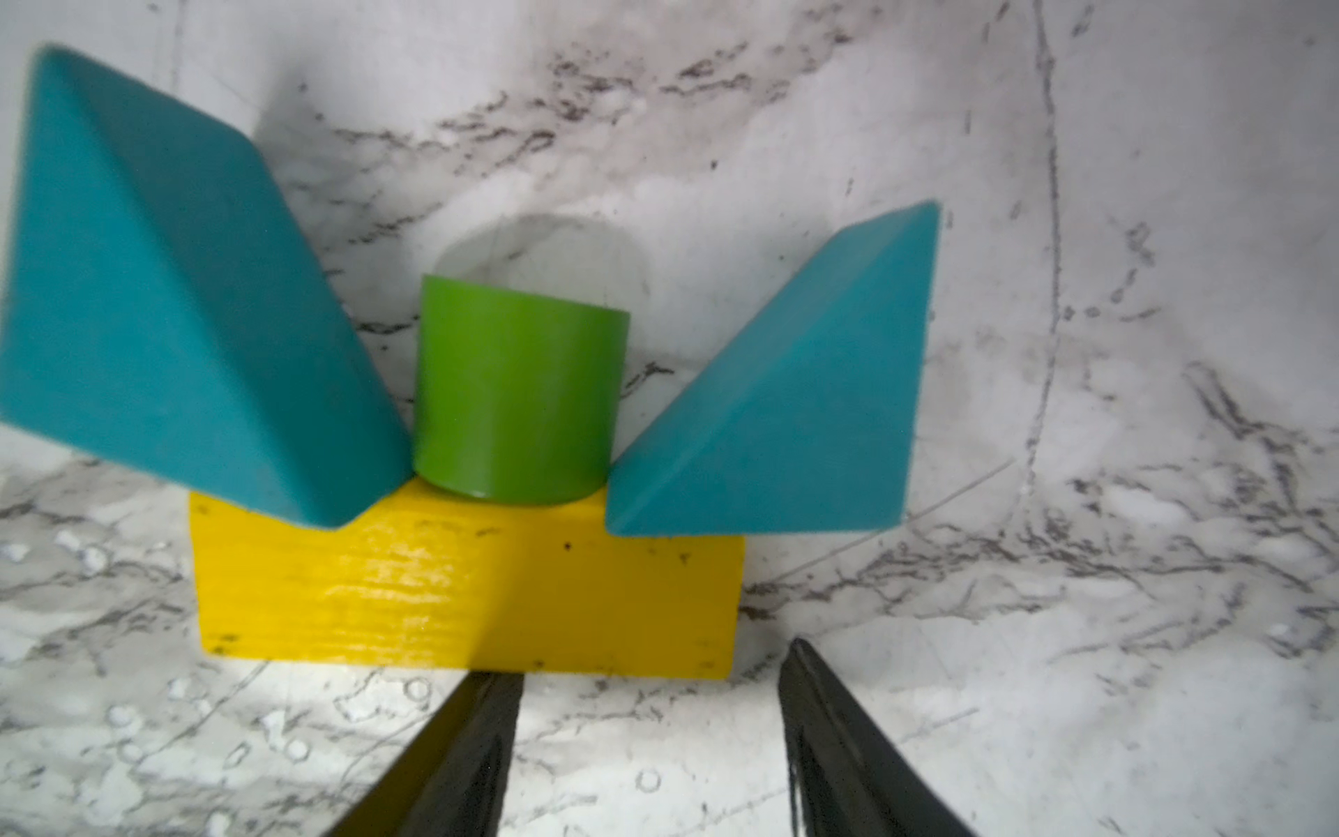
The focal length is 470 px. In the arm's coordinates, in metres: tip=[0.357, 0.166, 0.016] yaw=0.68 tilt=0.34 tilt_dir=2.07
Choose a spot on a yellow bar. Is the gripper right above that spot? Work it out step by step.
Yellow bar: pixel (453, 582)
Going straight down, the gripper lands at: (656, 662)
Gap right in the picture ≈ -0.035 m
Gap up in the picture ≈ 0.025 m
Picture right, in the arm's axes = (cos(yaw), sin(yaw)) = (cos(0.68), sin(0.68)) = (0.778, 0.629)
Picture up, in the arm's axes = (-sin(yaw), cos(yaw)) = (-0.629, 0.778)
Move = gap right · picture right + gap up · picture up = -0.035 · (0.778, 0.629) + 0.025 · (-0.629, 0.778) = (-0.043, -0.003) m
Target = tip + move = (0.357, 0.166) + (-0.043, -0.003) = (0.314, 0.163) m
Length of the move = √((-0.043)² + (-0.003)²) = 0.043 m
Lined up (within 0.02 m)? 0.043 ≥ 0.02, so no
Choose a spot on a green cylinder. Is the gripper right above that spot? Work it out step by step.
Green cylinder: pixel (518, 356)
Going straight down, the gripper lands at: (656, 662)
Gap right in the picture ≈ -0.022 m
Gap up in the picture ≈ 0.060 m
Picture right, in the arm's axes = (cos(yaw), sin(yaw)) = (cos(0.68), sin(0.68)) = (0.778, 0.629)
Picture up, in the arm's axes = (-sin(yaw), cos(yaw)) = (-0.629, 0.778)
Move = gap right · picture right + gap up · picture up = -0.022 · (0.778, 0.629) + 0.060 · (-0.629, 0.778) = (-0.055, 0.033) m
Target = tip + move = (0.357, 0.166) + (-0.055, 0.033) = (0.302, 0.199) m
Length of the move = √((-0.055)² + 0.033²) = 0.064 m
Lined up (within 0.02 m)? 0.064 ≥ 0.02, so no
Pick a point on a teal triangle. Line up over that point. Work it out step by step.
Teal triangle: pixel (183, 356)
Going straight down, the gripper lands at: (656, 662)
Gap right in the picture ≈ -0.059 m
Gap up in the picture ≈ 0.061 m
Picture right, in the arm's axes = (cos(yaw), sin(yaw)) = (cos(0.68), sin(0.68)) = (0.778, 0.629)
Picture up, in the arm's axes = (-sin(yaw), cos(yaw)) = (-0.629, 0.778)
Move = gap right · picture right + gap up · picture up = -0.059 · (0.778, 0.629) + 0.061 · (-0.629, 0.778) = (-0.084, 0.010) m
Target = tip + move = (0.357, 0.166) + (-0.084, 0.010) = (0.273, 0.176) m
Length of the move = √((-0.084)² + 0.010²) = 0.085 m
Lined up already (within 0.02 m)? 0.085 ≥ 0.02, so no
